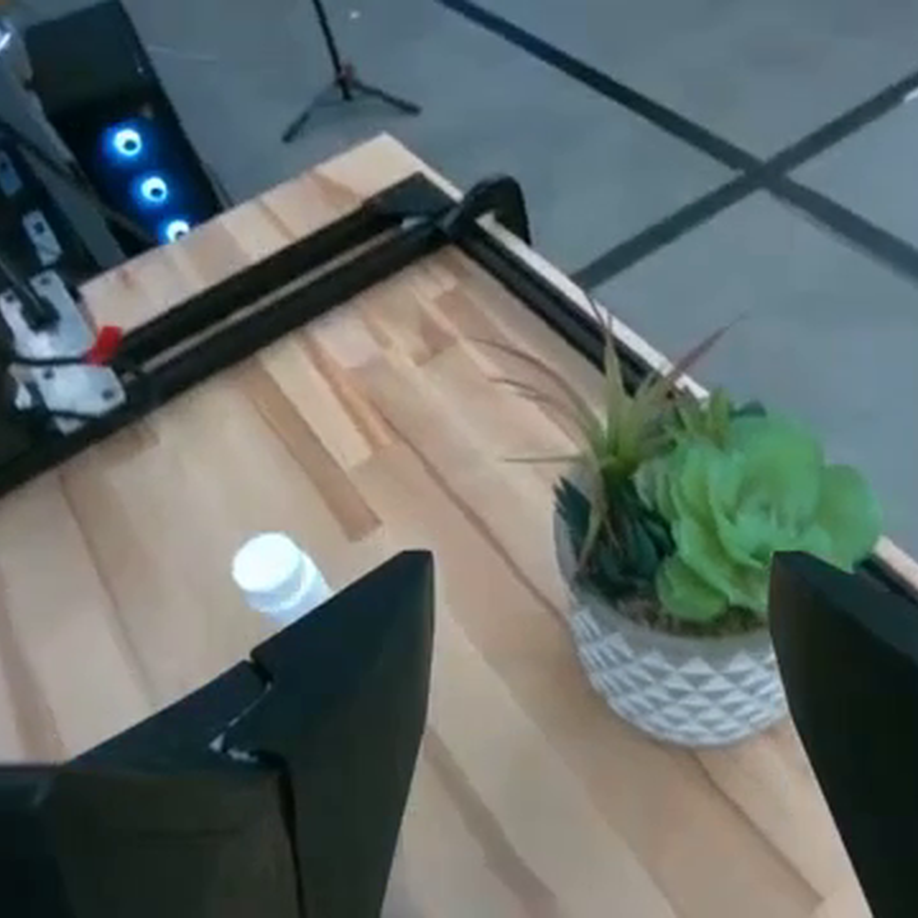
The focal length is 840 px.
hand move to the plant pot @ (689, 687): right 0.05 meters, down 0.16 meters, forward 0.20 meters
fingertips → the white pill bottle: 0.37 meters
